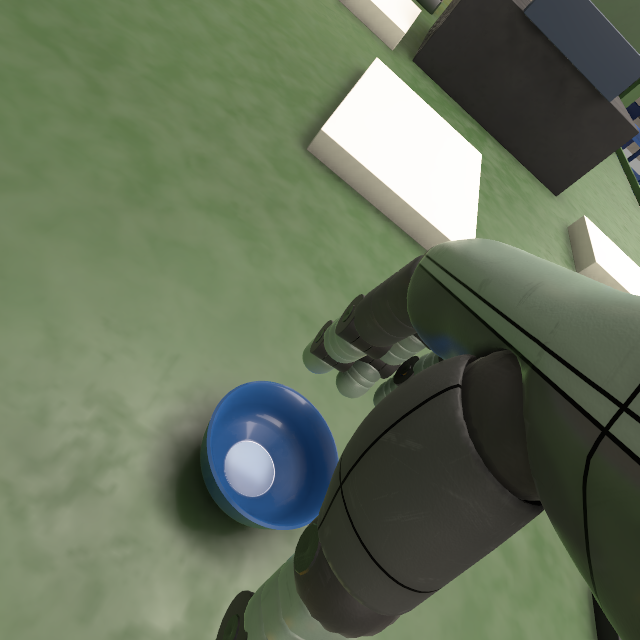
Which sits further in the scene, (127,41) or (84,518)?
(127,41)

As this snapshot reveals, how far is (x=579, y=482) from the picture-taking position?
0.069 m

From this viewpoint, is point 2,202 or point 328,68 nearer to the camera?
point 2,202

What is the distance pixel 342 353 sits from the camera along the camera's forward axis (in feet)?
0.692

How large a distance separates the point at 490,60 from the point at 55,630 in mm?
1373

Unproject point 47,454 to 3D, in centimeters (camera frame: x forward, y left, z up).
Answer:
(31.5, 17.5, -8.6)

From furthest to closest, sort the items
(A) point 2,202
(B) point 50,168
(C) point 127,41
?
(C) point 127,41, (B) point 50,168, (A) point 2,202

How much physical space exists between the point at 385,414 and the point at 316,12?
115.6 cm

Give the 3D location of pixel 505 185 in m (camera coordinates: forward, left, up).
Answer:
(1.169, -0.443, 0.321)

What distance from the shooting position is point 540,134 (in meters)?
1.292

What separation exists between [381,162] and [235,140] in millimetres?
233

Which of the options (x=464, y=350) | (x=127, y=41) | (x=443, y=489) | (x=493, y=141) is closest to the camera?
(x=443, y=489)

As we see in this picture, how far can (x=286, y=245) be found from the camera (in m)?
0.568

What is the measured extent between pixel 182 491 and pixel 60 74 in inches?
17.18

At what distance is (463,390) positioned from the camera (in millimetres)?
93

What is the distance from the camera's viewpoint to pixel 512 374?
8.8 centimetres

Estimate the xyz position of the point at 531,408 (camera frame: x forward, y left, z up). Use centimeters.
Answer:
(8.0, -3.4, -1.4)

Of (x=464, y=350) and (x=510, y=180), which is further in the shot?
(x=510, y=180)

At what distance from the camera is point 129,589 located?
30.2cm

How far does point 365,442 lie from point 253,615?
6.2 cm

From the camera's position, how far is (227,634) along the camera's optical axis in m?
0.134

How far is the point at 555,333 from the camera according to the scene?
3.30 inches

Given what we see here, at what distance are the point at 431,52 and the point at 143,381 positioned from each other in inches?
47.33
